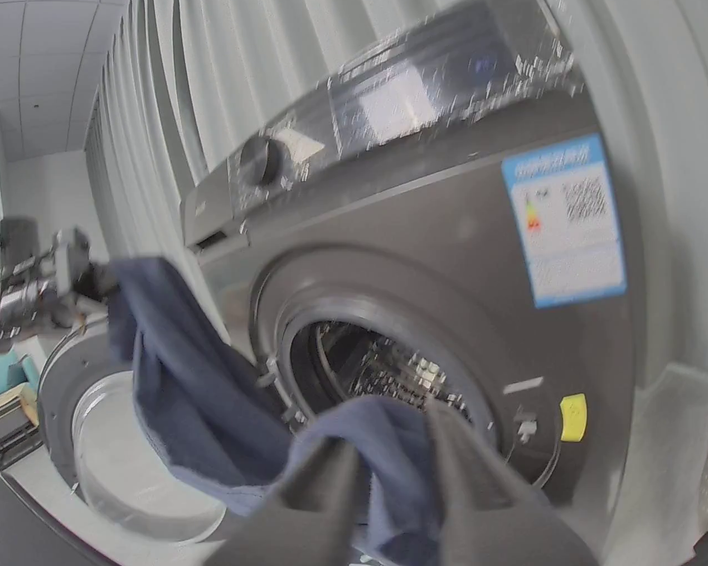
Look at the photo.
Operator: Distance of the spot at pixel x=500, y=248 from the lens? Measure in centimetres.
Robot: It's roughly 19.2 cm from the lens.
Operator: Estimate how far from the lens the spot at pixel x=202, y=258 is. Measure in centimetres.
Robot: It's roughly 48.0 cm from the lens.
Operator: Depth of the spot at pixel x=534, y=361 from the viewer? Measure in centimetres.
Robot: The camera is 21.1 cm from the spot at pixel x=534, y=361.
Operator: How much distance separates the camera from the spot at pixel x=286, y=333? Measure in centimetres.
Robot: The camera is 41.0 cm from the spot at pixel x=286, y=333.
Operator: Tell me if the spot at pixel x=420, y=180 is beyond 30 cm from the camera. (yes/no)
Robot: No.
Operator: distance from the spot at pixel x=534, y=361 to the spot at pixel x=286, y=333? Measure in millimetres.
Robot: Around 315 mm.
